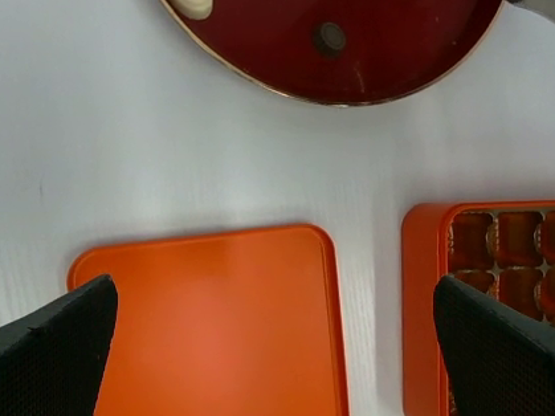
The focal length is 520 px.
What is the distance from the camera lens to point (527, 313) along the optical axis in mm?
388

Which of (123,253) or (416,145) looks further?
(416,145)

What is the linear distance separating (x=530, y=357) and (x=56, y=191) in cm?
31.5

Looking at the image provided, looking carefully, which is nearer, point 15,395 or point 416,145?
point 15,395

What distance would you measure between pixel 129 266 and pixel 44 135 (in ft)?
0.33

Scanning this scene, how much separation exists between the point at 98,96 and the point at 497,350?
12.18 inches

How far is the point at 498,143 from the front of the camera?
0.43 meters

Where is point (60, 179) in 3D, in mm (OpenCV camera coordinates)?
(-142, -18, 341)

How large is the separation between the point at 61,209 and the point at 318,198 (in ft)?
0.58

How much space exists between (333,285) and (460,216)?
0.351 feet

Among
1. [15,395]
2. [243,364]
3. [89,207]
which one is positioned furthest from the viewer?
[243,364]

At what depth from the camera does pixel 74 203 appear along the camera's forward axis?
1.126 feet

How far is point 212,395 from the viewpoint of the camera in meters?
0.37

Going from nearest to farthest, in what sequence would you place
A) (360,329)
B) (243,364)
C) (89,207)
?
(89,207)
(243,364)
(360,329)

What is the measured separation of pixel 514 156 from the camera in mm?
432

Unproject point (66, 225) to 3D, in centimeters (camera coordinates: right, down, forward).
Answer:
(-13.8, 1.2, 34.2)

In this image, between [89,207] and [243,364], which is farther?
[243,364]

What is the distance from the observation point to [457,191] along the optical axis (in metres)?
0.42

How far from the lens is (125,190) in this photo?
0.35 meters

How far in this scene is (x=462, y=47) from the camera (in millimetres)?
399

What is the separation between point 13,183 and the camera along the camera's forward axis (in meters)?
0.33

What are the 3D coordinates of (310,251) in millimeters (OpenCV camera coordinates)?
(25, 32, 384)

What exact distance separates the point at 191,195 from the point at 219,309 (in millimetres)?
83
